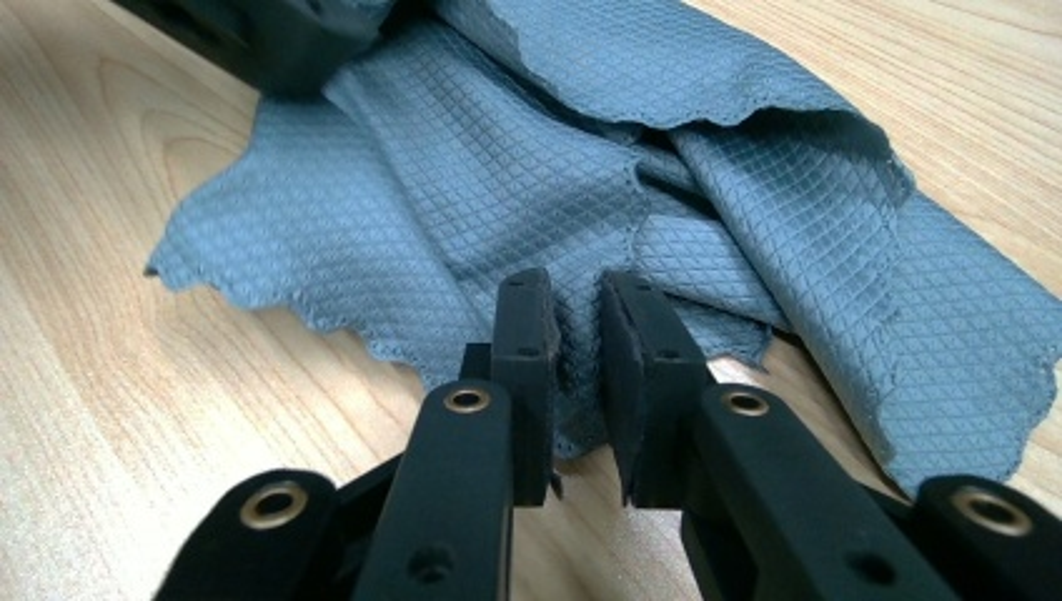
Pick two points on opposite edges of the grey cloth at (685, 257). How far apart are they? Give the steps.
True size ≈ 14.6 cm
Edge pixels: (321, 100), (1043, 412)
Size in the image = √((1043 − 321)² + (412 − 100)²) = 787 px
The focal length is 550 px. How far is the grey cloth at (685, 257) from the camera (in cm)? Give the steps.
Distance from the camera = focal length × true size ÷ size in the image = 550 × 14.6 ÷ 787 = 10.2 cm
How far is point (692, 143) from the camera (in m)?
0.11
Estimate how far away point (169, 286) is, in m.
0.10
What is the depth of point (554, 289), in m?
0.10
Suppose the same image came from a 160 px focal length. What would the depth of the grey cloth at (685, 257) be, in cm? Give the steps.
Distance from the camera = focal length × true size ÷ size in the image = 160 × 14.6 ÷ 787 = 3.0 cm
